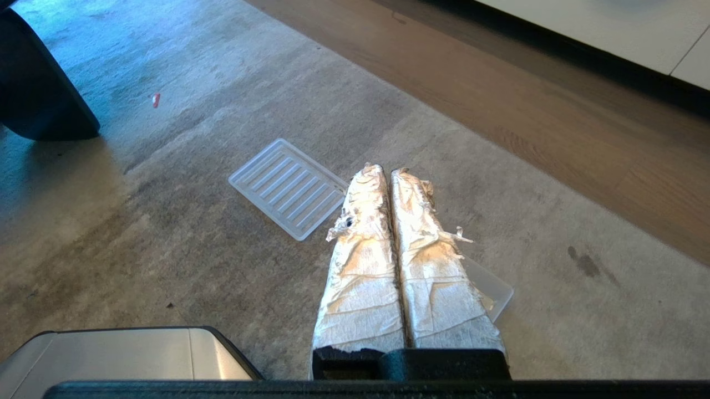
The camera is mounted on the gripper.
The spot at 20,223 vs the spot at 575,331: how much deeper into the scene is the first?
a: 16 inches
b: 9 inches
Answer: b
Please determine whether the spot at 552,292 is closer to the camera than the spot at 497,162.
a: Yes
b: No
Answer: a
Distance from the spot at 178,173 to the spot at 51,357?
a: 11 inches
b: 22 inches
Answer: b
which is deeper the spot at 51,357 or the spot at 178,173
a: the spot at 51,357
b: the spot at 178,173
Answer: b
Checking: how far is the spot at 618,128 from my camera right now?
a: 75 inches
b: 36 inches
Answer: b
